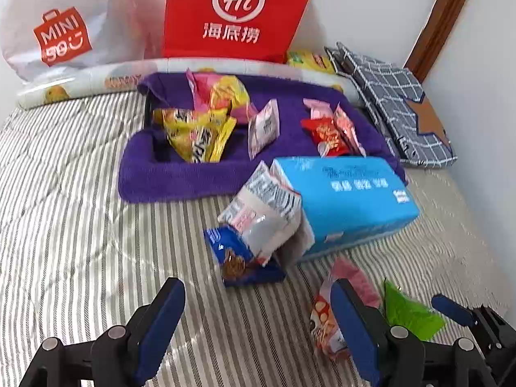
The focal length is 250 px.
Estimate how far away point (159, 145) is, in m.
0.240
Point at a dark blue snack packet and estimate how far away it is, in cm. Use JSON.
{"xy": [240, 260], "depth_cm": 20.6}
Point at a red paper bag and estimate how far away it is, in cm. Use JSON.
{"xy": [238, 3], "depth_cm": 29.0}
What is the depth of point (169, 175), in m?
0.212
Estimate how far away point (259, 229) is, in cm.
20.0
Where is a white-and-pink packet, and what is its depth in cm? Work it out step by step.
Location: (262, 207)
Edges: (238, 192), (290, 238)
Span in pixels = √((290 - 238)² + (238 - 192)²) = 69 px
Physical span ≈ 5.9 cm
Depth = focal length × physical span / span in pixels = 250 × 5.9 / 69 = 21.4 cm
